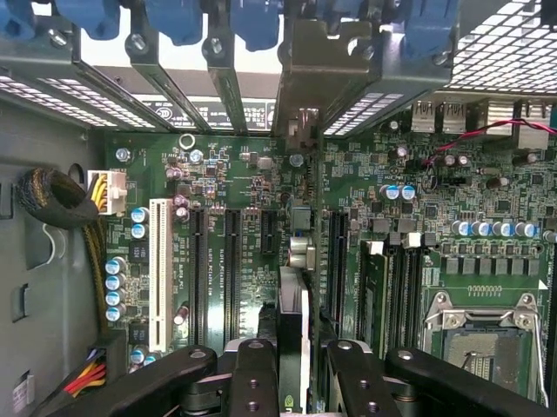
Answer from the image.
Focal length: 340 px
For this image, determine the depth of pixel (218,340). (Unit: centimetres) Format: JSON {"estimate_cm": 20.5}
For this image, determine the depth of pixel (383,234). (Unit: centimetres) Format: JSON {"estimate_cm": 20.6}
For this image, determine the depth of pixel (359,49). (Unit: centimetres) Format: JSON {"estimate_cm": 9.2}
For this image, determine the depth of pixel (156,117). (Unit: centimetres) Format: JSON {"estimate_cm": 16.1}
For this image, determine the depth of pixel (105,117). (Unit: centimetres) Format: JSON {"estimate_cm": 16.2}
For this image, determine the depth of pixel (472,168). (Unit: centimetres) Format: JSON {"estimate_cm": 20.7}
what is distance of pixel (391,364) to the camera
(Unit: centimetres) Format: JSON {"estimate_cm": 9.8}
